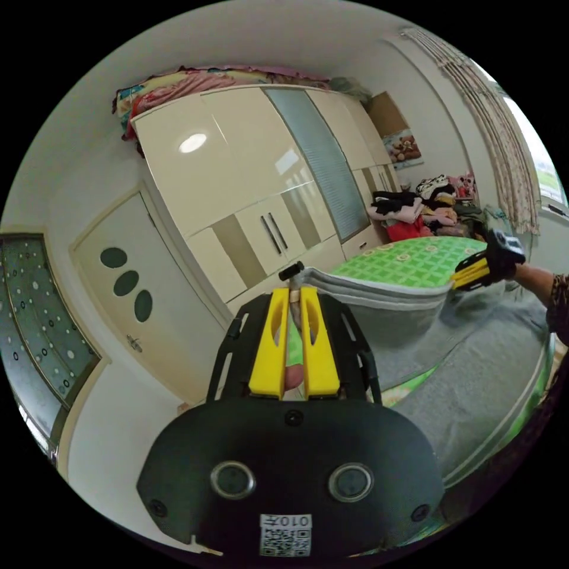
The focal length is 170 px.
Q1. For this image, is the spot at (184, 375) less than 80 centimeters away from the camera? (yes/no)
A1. No.

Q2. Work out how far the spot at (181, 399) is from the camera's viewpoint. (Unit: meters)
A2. 1.553 meters or so.

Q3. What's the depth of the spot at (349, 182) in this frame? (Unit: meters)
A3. It's about 1.245 meters away.

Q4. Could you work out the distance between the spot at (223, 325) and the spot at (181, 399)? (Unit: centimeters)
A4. 120.4 centimeters or so.

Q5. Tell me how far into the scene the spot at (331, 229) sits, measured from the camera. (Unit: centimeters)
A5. About 123.2 centimeters.

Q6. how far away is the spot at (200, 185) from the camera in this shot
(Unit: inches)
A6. That's 30.6 inches.

